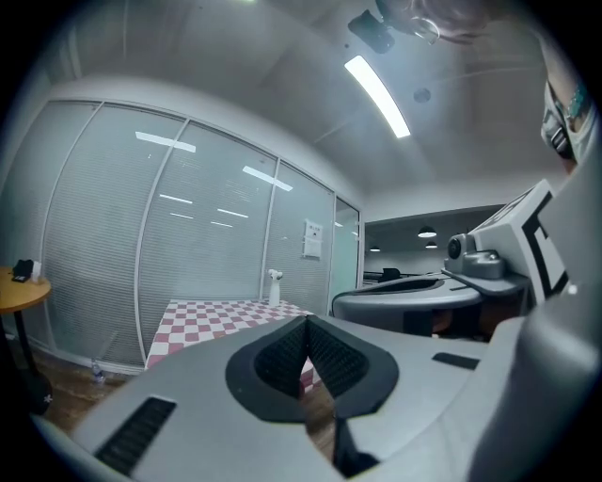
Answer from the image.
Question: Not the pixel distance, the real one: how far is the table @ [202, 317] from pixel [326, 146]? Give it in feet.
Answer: 9.2 feet

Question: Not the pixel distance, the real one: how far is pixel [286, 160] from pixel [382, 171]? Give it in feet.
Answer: 7.2 feet

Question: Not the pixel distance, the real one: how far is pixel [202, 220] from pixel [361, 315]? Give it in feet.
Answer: 4.3 feet

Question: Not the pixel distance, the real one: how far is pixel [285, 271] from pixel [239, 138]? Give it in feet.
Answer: 5.0 feet

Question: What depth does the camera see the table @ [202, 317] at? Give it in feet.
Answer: 2.3 feet

